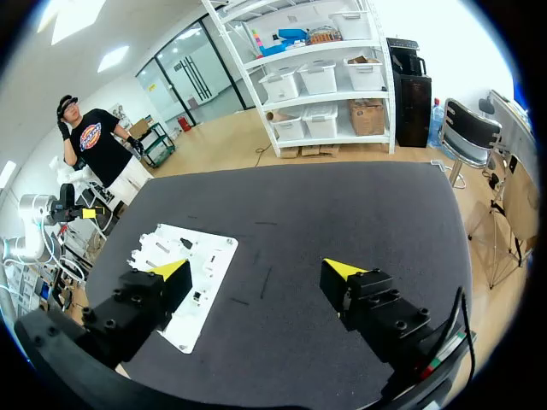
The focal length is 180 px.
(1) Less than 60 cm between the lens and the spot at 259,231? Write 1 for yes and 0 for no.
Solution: 1
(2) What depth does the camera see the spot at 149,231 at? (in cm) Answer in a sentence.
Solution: It's roughly 50.1 cm from the lens.
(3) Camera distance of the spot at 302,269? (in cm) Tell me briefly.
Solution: Maybe 27.2 cm.
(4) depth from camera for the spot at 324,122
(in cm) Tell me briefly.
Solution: Depth: 126.3 cm.
